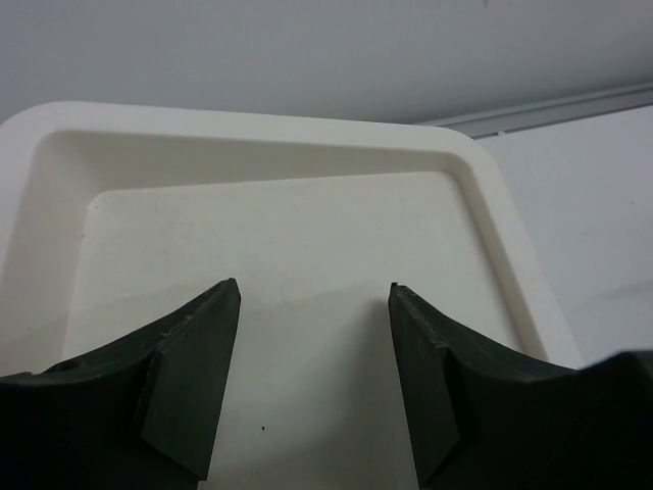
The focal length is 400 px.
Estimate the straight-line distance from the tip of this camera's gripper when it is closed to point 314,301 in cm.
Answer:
1.1

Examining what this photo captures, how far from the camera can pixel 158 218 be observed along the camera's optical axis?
0.168 m

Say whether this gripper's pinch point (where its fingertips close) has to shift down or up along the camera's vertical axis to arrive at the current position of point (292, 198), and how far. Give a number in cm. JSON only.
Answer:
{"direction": "up", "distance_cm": 4.0}

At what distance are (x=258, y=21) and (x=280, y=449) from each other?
36.5 centimetres

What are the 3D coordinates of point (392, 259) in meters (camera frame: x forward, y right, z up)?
(0.172, 0.026, -0.006)

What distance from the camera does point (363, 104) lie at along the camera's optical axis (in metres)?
0.521

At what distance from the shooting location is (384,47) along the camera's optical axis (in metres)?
0.442

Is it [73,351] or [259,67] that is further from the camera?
[259,67]

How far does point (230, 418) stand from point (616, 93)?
0.764 m

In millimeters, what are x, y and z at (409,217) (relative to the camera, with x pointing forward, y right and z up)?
(182, 36, 13)

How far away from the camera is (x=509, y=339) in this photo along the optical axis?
0.532 ft

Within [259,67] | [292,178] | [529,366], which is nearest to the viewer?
[529,366]

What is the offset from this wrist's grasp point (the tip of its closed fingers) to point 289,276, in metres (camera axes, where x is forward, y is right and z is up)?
(0.014, -0.010, 0.006)

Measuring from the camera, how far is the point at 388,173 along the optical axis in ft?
0.628

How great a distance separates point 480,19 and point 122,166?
43.8 centimetres

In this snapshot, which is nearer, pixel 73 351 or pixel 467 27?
pixel 73 351

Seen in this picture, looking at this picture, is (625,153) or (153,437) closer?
(153,437)

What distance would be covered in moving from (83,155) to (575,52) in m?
0.623

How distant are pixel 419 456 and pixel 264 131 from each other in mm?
129

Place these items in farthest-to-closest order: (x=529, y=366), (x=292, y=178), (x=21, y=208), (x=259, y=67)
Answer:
(x=259, y=67) → (x=292, y=178) → (x=21, y=208) → (x=529, y=366)

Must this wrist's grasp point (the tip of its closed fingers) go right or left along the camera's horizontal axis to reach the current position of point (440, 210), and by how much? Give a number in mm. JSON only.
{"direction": "right", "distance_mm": 58}

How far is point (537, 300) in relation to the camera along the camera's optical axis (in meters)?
0.158

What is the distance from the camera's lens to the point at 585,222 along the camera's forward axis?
47.1 cm

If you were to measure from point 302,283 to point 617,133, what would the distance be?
57.1cm

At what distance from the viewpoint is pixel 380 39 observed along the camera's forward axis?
428mm

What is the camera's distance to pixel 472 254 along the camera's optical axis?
17.7 centimetres

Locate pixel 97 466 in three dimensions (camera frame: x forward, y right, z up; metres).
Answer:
(0.065, -0.038, -0.036)
